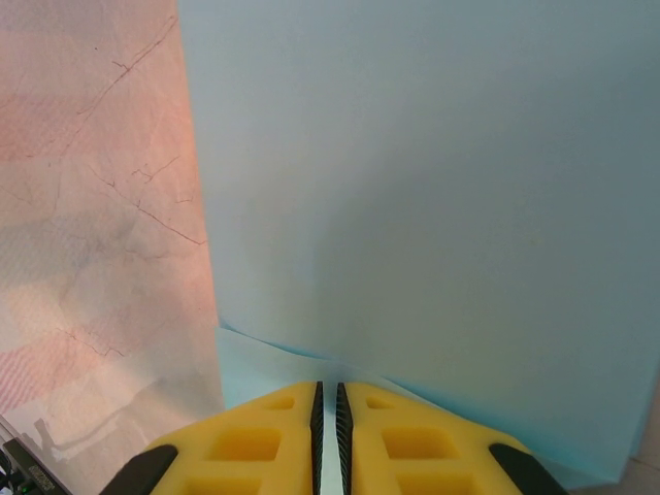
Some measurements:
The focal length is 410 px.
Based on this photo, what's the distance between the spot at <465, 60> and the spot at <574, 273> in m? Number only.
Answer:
0.035
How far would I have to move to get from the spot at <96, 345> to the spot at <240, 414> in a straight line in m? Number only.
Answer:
0.145
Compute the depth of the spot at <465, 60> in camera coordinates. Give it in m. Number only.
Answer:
0.058
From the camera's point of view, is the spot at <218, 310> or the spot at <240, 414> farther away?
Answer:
spot at <218, 310>
